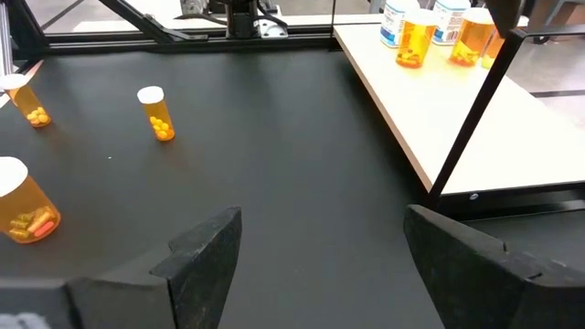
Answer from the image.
Input: Self-check: in my camera frame, up or down to aim at the small bottle located at (x=390, y=37)?
Output: up
Input: how far ahead of the gripper tips is the white cap located at (x=13, y=168) along its axis
In millimetres, please.
Output: 124 millimeters
Input: In this picture, the white cap located at (x=13, y=168) is left of the gripper or right?
Output: left
Input: Along the approach vector, what's the offset from the TCP to the small bottle located at (x=390, y=37) (millimetres)?
Output: 397 millimeters
Input: Horizontally speaking, is the small bottle located at (x=390, y=37) right of the tool tip?
Output: yes
